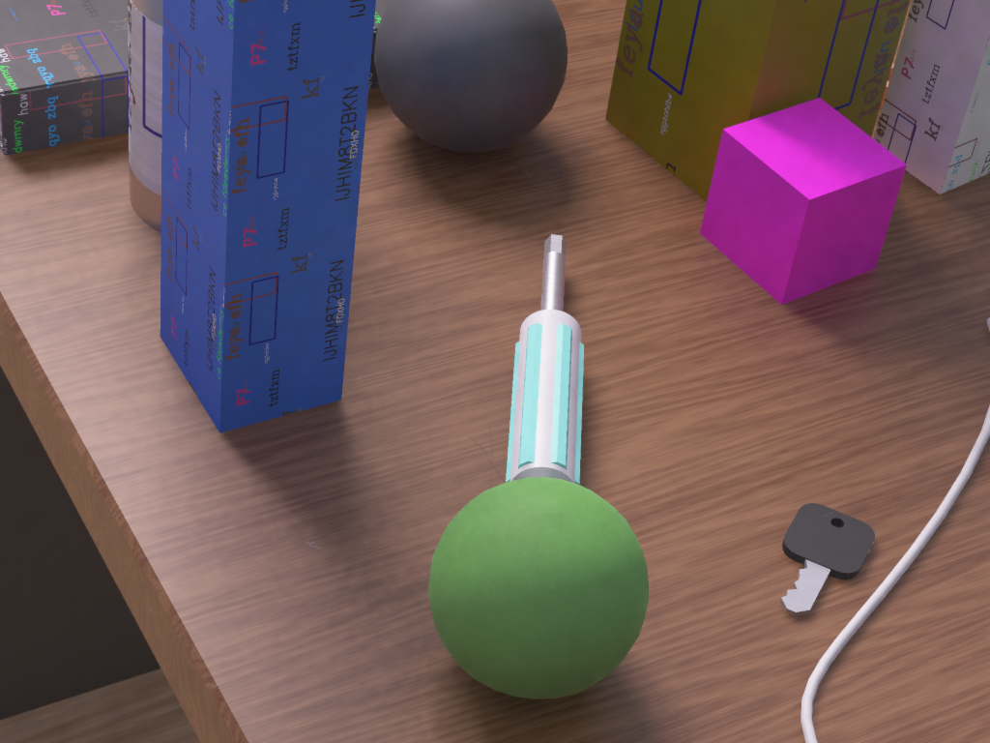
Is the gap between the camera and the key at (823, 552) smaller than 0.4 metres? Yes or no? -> No
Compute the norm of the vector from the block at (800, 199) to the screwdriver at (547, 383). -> Approximately 0.11 metres
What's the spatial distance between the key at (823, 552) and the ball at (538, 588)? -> Approximately 0.12 metres
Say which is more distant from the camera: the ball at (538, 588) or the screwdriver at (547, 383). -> The screwdriver
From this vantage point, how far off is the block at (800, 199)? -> Approximately 0.65 metres
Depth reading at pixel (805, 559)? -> Approximately 0.58 metres
